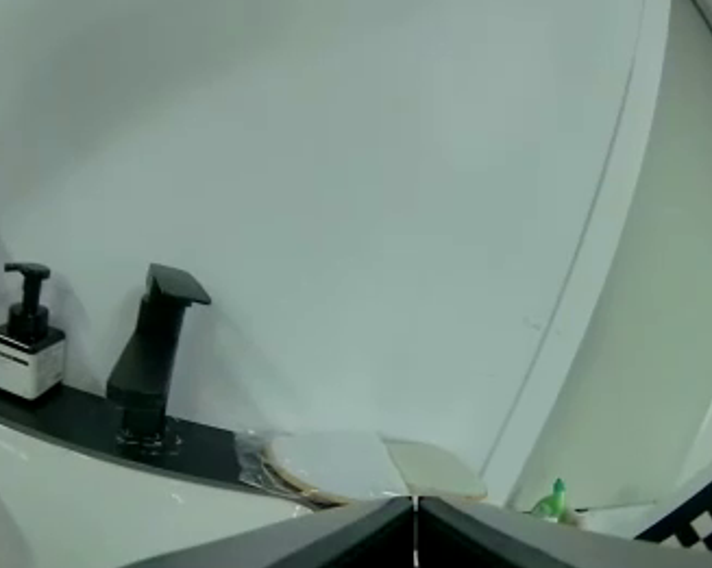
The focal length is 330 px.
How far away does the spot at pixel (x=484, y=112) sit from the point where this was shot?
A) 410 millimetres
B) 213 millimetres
A)
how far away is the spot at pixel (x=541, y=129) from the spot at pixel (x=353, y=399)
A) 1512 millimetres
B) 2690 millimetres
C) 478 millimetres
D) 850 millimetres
C)
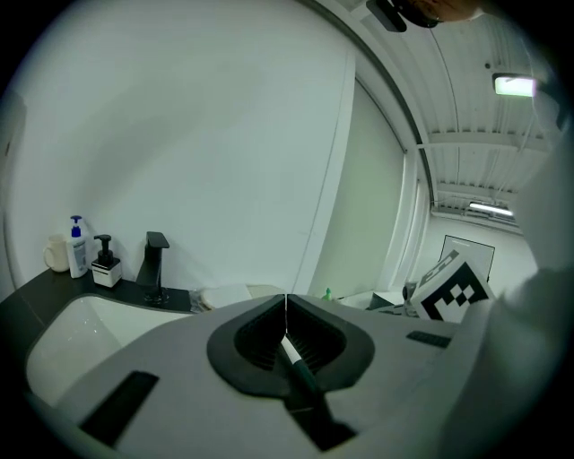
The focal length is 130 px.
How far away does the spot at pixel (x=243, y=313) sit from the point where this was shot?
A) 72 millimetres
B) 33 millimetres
A)
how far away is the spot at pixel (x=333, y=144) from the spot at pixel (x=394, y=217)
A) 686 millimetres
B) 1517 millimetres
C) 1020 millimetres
B)
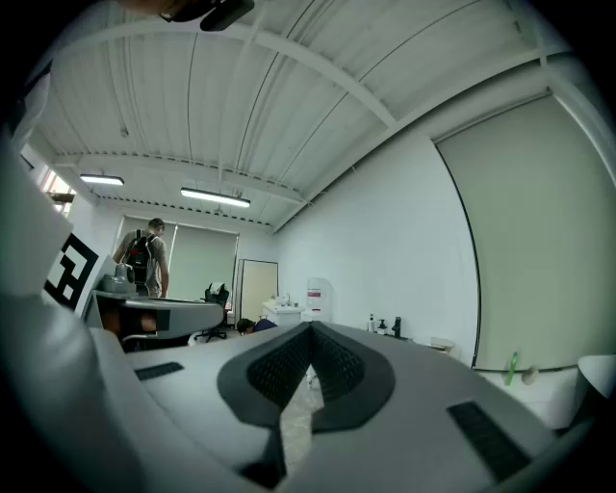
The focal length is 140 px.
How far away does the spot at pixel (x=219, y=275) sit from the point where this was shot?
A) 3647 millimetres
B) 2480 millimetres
A)
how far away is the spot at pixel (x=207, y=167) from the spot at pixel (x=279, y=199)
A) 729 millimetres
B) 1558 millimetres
B)
